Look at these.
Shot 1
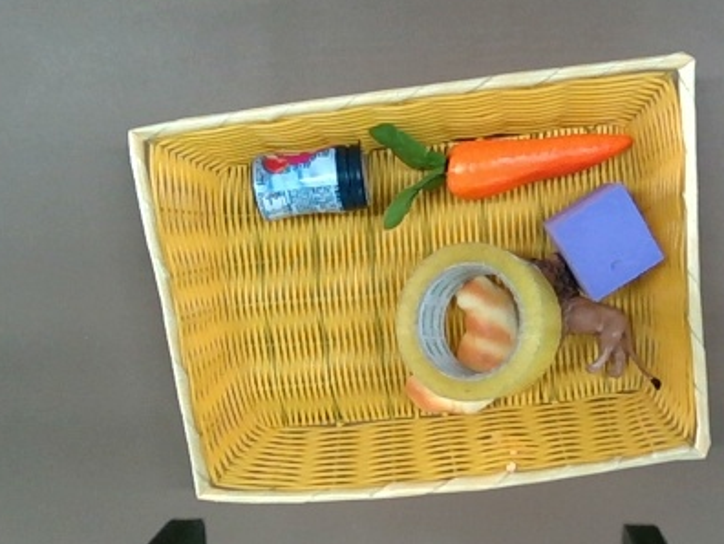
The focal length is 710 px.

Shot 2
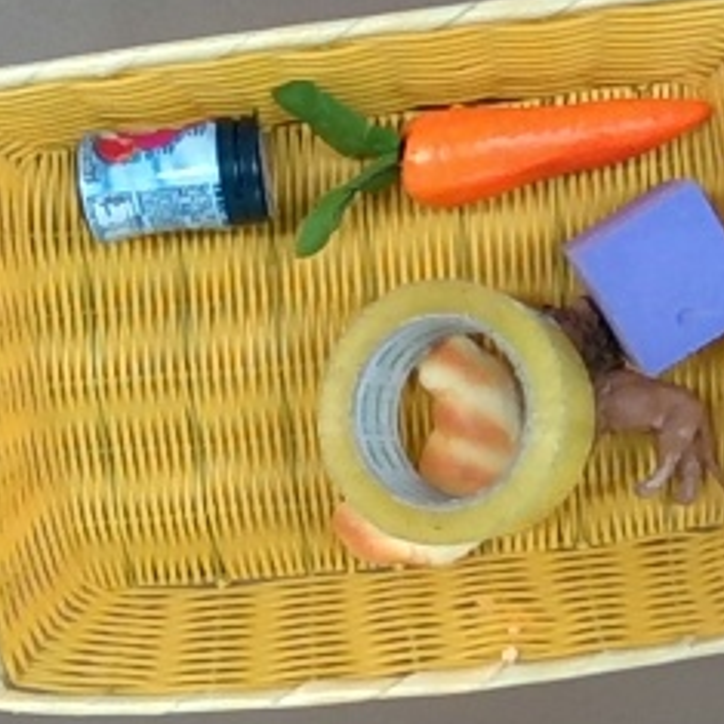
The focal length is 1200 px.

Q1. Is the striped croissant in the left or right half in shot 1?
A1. Right.

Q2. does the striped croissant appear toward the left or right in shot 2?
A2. Right.

